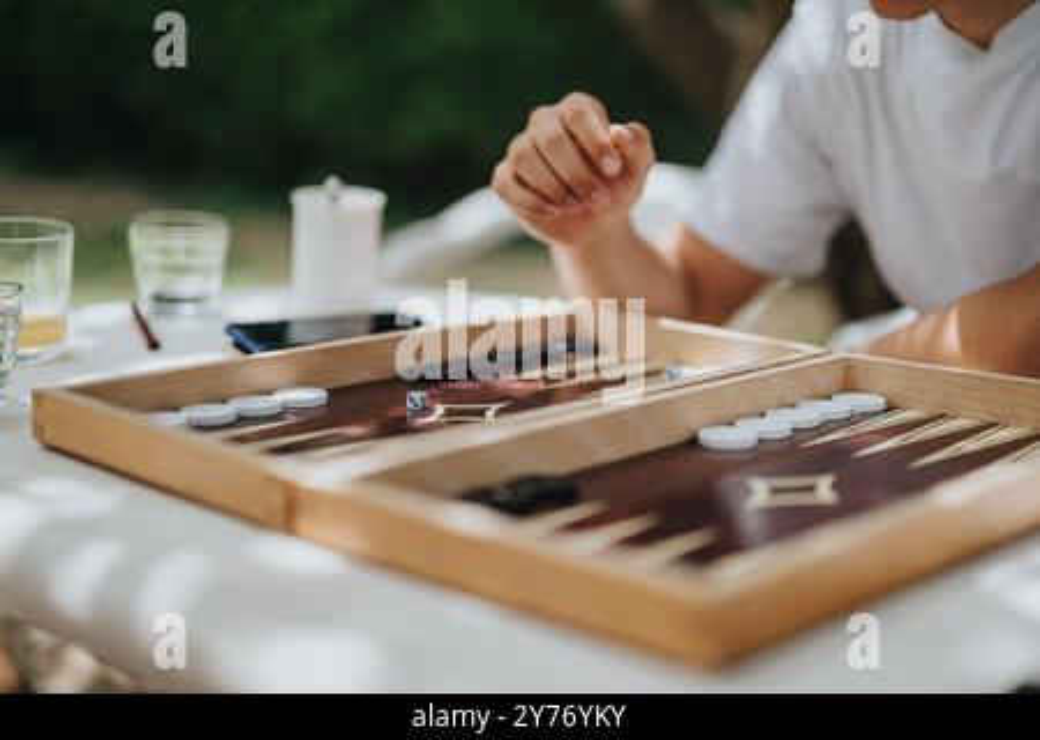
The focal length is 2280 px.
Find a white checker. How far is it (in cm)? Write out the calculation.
Pixel: (798, 417)
Endpoints: (766, 412), (821, 422)
Span in the image = sqrt((821 - 766)^2 + (422 - 412)^2) = 56 px
True span: about 3.4 cm
Distance = focal length * true span / span in the image = 2280 * 3.4 / 56 = 138.4 cm
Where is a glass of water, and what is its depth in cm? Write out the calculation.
Pixel: (179, 260)
Endpoints: (172, 313), (183, 211)
Span in the image = sqrt((183 - 172)^2 + (313 - 211)^2) = 103 px
True span: about 7.8 cm
Distance = focal length * true span / span in the image = 2280 * 7.8 / 103 = 172.7 cm
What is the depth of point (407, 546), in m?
1.18
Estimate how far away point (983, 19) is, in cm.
167.5
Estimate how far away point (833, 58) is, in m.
1.81
